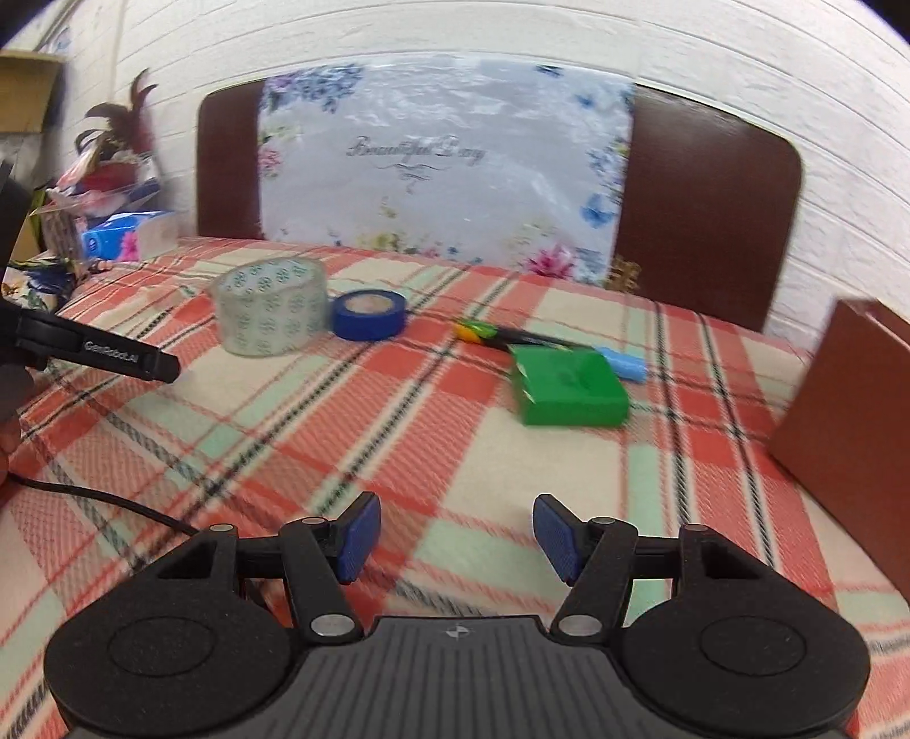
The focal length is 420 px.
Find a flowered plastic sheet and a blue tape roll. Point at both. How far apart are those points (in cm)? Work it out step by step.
Flowered plastic sheet: at (438, 165), depth ≈ 42.9 cm
Blue tape roll: at (368, 314), depth ≈ 28.1 cm
Gap in the image plane ≈ 21.3 cm
Depth gap = 42.9 − 28.1 = 14.8 cm
Straight-line distance = √(gap in the image plane² + depth gap²) = √(21.3² + 14.8²) = 25.9 cm
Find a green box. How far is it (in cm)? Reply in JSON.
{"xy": [569, 387], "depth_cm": 22.9}
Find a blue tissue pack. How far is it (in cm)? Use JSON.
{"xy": [128, 233], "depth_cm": 40.8}
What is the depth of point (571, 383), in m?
0.232
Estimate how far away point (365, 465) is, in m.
0.188
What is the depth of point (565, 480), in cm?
19.2
